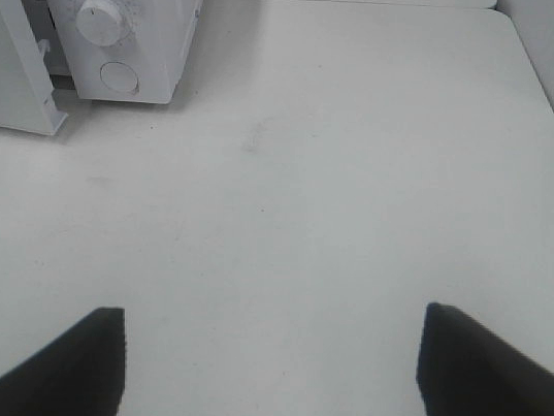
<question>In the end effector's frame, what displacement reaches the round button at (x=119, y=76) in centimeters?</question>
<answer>13.9 to the left, 1.4 up, 40.8 forward</answer>
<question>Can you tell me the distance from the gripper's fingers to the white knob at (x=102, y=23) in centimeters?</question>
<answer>39.1</answer>
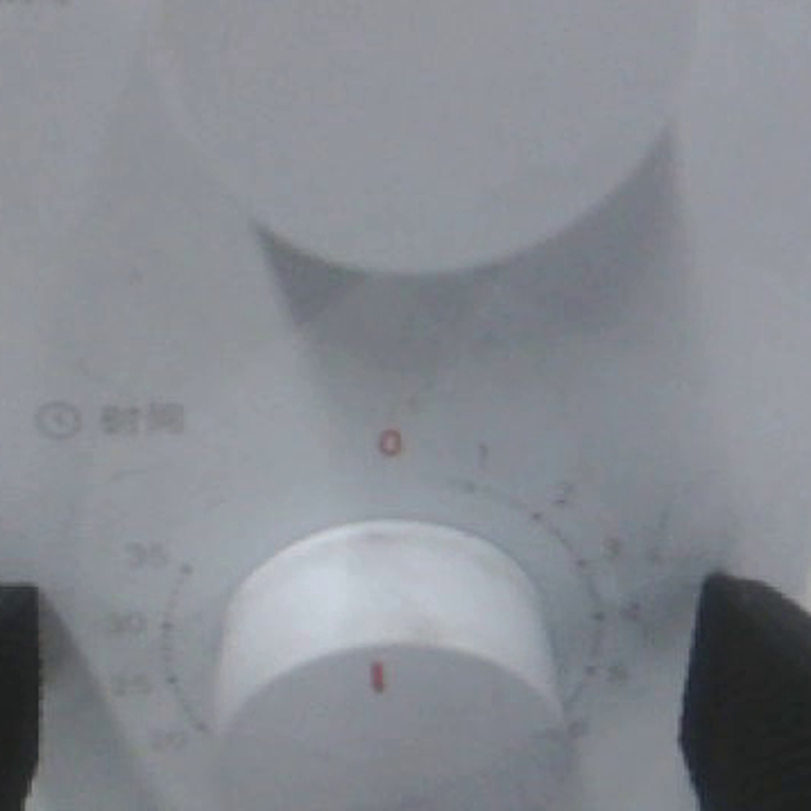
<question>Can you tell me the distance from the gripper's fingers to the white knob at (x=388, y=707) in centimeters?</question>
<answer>1.1</answer>
